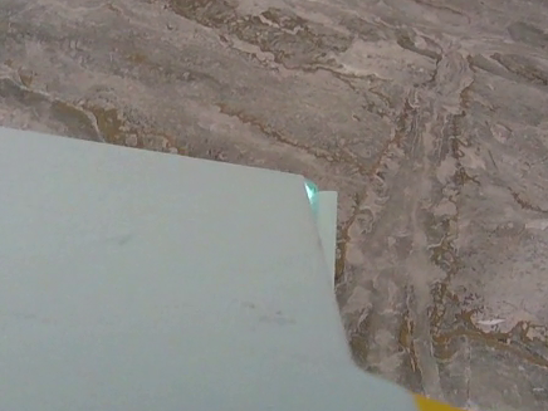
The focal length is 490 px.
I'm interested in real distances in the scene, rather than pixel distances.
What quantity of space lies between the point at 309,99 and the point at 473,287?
0.356 feet

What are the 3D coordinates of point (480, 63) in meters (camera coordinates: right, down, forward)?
(0.113, -0.078, 0.273)

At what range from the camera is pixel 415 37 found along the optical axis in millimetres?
275

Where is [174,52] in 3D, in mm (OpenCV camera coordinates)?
(-47, -73, 232)

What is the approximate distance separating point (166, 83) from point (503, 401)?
0.598 ft

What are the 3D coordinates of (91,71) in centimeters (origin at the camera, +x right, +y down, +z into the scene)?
(-8.1, -6.0, 21.5)

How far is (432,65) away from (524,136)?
59mm

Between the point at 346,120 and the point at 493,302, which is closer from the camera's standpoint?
the point at 493,302

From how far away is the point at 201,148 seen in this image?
0.662 ft

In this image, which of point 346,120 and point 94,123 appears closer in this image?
point 94,123

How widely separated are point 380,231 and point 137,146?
10.2cm

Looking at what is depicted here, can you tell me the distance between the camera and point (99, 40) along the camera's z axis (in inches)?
8.95

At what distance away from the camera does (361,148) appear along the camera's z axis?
0.717 ft

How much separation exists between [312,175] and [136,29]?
0.376 ft

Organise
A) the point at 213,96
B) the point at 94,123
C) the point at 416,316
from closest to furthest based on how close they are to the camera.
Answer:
1. the point at 416,316
2. the point at 94,123
3. the point at 213,96

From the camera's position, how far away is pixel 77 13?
0.236 m

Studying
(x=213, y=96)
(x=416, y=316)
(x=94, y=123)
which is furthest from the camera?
(x=213, y=96)

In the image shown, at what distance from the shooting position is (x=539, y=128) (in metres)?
0.250

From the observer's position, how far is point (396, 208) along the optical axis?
0.203 m

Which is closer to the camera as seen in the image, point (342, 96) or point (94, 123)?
point (94, 123)

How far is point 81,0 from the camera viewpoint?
0.791ft

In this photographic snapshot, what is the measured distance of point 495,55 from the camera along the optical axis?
0.279 m

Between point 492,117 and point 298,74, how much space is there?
0.326 ft
